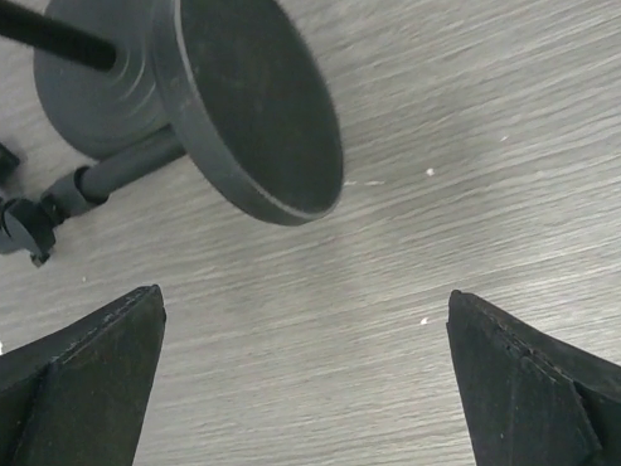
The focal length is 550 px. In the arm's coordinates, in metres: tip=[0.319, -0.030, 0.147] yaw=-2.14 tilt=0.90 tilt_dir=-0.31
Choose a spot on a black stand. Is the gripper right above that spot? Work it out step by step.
Black stand: at (178, 74)
Going straight down, the gripper lands at: (386, 267)
Gap right in the image ≈ -0.048 m
Gap up in the image ≈ 0.069 m
Image right, in the arm's axes = (cos(yaw), sin(yaw)) = (cos(-2.14), sin(-2.14)) = (-0.539, -0.842)
Image up, in the arm's axes = (-sin(yaw), cos(yaw)) = (0.842, -0.539)
Move = gap right × image right + gap up × image up = -0.048 × (-0.539, -0.842) + 0.069 × (0.842, -0.539) = (0.084, 0.003) m
New position = tip + move = (0.319, -0.030) + (0.084, 0.003) = (0.403, -0.027) m
Distance to move = √(0.084² + 0.003²) = 0.084 m
Lined up (within 0.02 m)? 0.084 ≥ 0.02, so no
